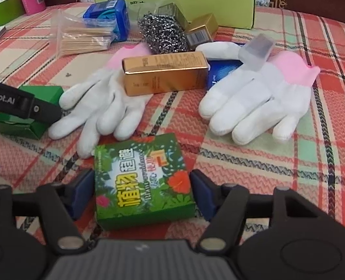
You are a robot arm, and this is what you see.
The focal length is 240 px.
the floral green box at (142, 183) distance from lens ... 13.7 cm
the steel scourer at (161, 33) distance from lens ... 25.0 cm
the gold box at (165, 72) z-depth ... 22.0 cm
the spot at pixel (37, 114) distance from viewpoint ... 16.5 cm
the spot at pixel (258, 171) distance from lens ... 17.5 cm
